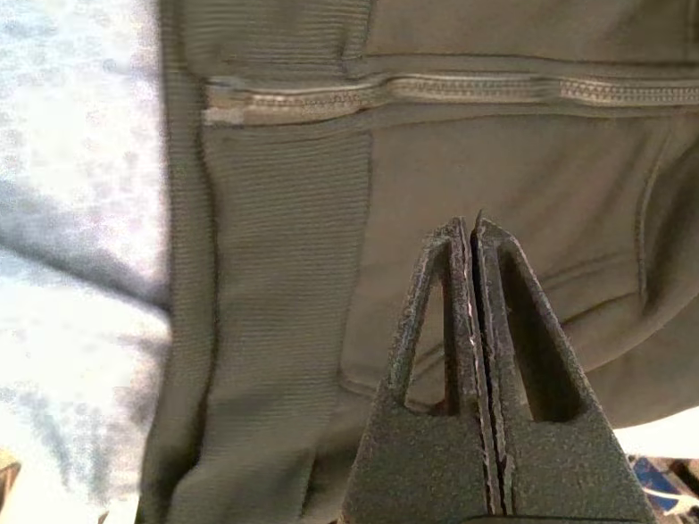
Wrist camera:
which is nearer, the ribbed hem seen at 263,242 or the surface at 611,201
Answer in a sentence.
The closer one is the ribbed hem seen at 263,242.
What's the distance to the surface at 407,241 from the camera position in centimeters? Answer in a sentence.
The surface at 407,241 sits about 24 centimeters away.
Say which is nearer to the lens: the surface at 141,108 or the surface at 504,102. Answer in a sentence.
The surface at 141,108 is closest.
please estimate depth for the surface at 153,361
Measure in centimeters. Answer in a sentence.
That's 23 centimeters.
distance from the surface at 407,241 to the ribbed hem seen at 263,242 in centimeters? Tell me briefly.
6 centimeters or so.
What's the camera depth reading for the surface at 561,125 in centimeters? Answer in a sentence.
The camera is 24 centimeters from the surface at 561,125.
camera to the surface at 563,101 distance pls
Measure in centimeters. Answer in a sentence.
It's 23 centimeters away.
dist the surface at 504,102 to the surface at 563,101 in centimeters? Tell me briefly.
Straight line: 3 centimeters.
